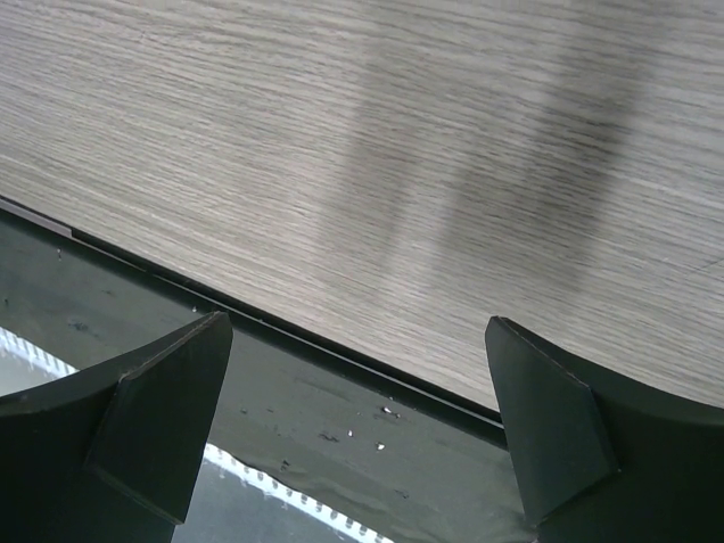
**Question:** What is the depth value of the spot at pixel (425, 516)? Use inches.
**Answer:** It's roughly 9.8 inches from the lens.

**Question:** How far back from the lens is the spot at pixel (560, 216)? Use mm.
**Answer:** Roughly 157 millimetres from the viewpoint.

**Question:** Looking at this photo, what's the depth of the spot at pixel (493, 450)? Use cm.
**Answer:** About 21.3 centimetres.

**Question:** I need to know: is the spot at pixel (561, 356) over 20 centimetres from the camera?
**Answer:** Nope

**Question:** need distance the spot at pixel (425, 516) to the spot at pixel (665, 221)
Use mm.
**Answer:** 196 millimetres

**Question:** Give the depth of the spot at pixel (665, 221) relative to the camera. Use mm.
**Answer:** Approximately 145 millimetres.

